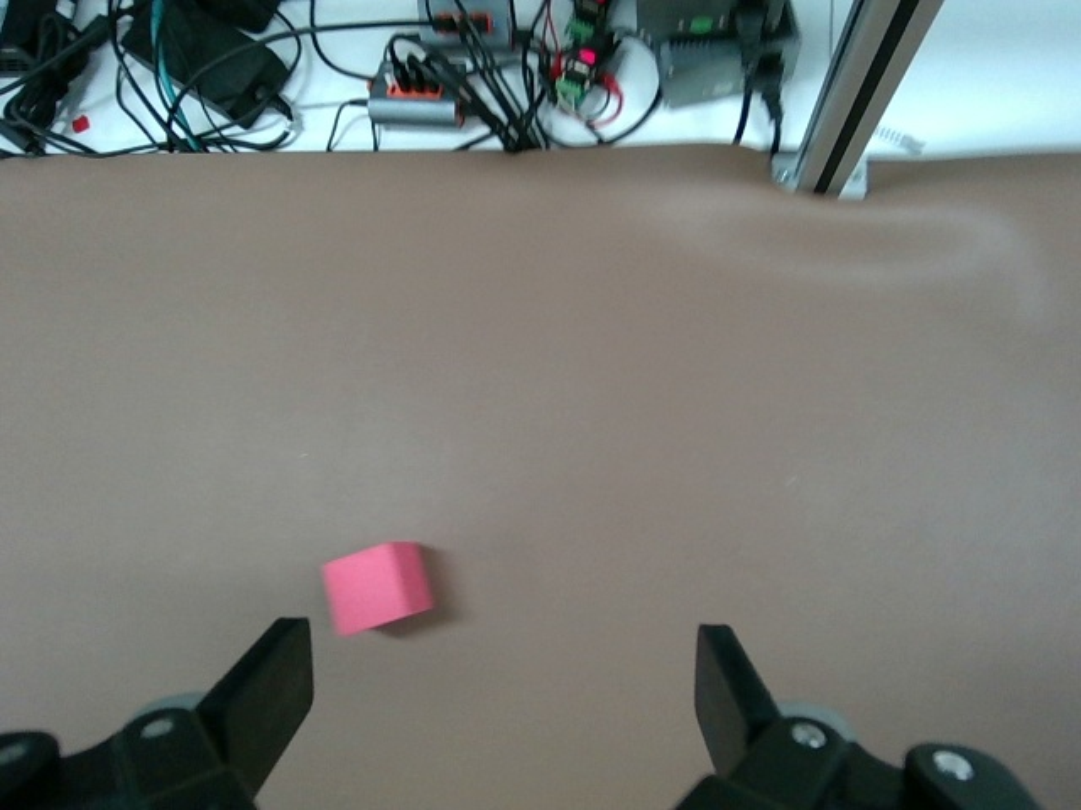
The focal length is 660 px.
[request] need width of the pink cube
Roughly is fine. Reply in plain English.
[reply] The estimated width of the pink cube is 8 centimeters.
[request] Guess how far the pink cube is from the lens. Roughly is fine. Reply in plain English.
[reply] Relative to the camera, the pink cube sits at a depth of 51 centimeters.
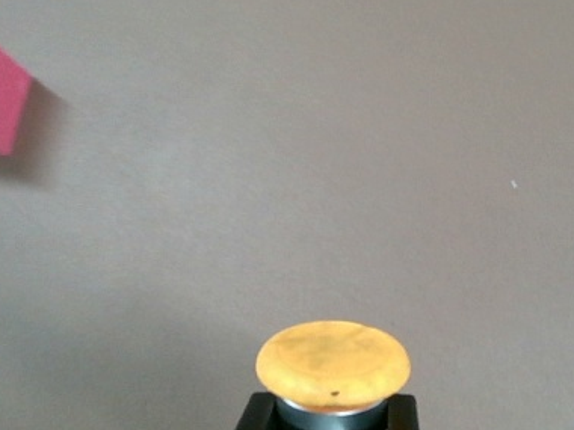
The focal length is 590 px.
[request] need width of the smooth domed orange cap
Roughly is fine. Reply in plain English.
[reply] The estimated width of the smooth domed orange cap is 4 centimeters.
[request] Guess how far the smooth domed orange cap is from the lens. Roughly is fine. Reply in plain English.
[reply] Relative to the camera, the smooth domed orange cap sits at a depth of 15 centimeters.
